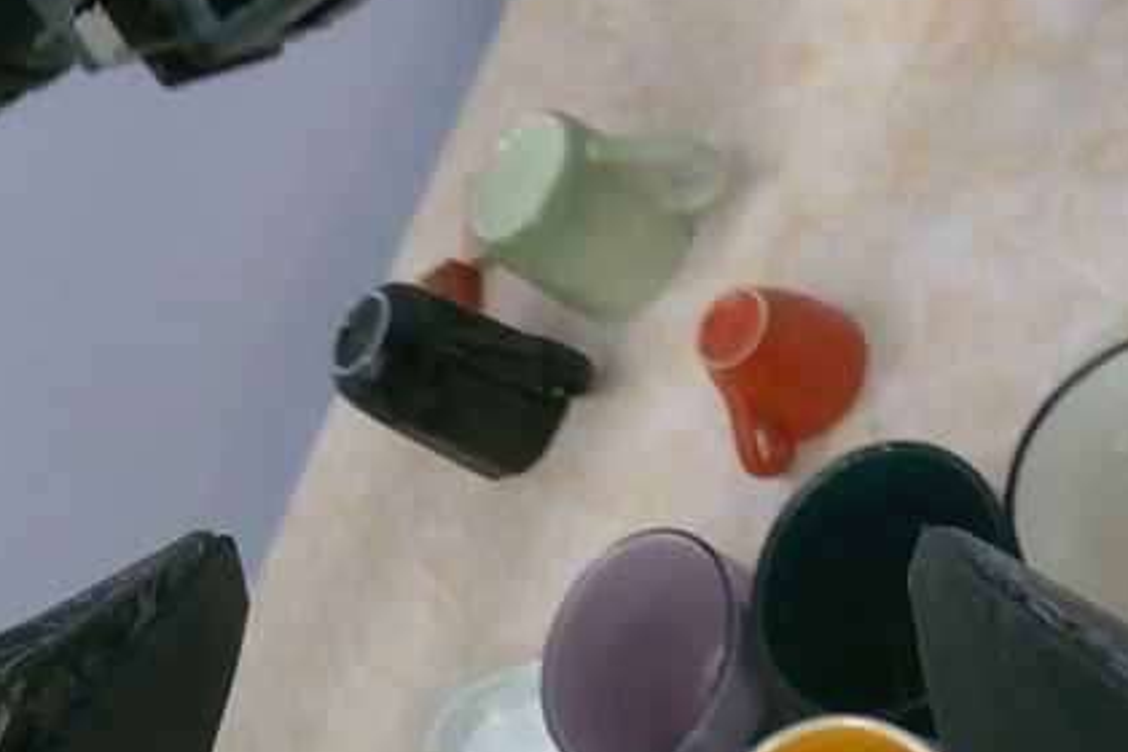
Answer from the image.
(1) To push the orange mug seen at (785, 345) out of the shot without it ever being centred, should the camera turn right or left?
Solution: left
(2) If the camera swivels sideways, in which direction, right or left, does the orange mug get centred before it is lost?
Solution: right
